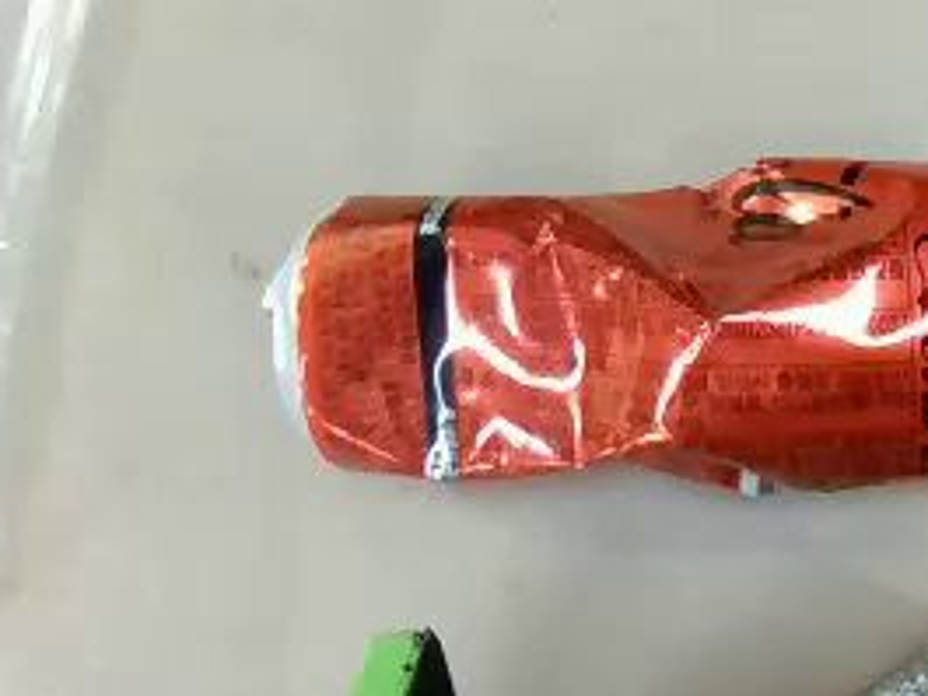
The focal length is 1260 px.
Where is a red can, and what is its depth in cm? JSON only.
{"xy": [817, 327], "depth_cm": 19.2}
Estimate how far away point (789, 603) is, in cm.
23.5
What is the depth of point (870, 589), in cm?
23.2
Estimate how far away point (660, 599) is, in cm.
24.0
